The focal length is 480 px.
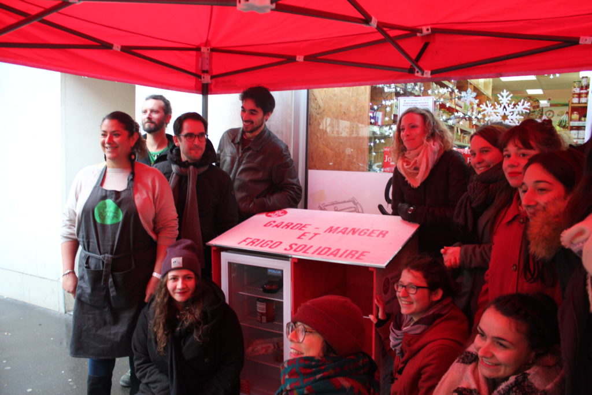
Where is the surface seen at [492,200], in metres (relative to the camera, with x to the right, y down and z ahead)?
(1.00, 0.02, 2.46)

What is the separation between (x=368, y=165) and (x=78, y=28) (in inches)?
110

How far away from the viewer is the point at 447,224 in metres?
3.04

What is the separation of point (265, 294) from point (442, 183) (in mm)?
1505

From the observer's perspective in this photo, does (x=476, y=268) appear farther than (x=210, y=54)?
No

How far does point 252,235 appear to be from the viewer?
11.1 feet

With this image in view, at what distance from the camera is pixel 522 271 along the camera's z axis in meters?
2.07

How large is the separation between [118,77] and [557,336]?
11.6ft

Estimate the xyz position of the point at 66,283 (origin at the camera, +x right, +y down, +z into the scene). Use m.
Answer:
(-1.43, 0.53, 3.00)

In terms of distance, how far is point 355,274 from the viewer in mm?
3779

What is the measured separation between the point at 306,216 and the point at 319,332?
172cm

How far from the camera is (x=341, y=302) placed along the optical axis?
218 cm

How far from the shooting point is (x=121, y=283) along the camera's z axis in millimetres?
2857

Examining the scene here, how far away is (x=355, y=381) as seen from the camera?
204 centimetres

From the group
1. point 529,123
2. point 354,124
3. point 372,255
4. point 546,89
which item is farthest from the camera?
point 354,124

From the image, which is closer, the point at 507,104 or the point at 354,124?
the point at 507,104

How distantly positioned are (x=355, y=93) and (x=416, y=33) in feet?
5.84

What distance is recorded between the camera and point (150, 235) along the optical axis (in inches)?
117

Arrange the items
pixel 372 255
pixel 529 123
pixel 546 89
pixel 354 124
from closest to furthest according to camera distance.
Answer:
1. pixel 529 123
2. pixel 372 255
3. pixel 546 89
4. pixel 354 124

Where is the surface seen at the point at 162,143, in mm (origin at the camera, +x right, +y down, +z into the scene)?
(-1111, -453, 4023)

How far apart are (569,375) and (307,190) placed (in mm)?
3773

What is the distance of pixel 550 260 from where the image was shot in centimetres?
191

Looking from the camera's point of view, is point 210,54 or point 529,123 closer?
point 529,123
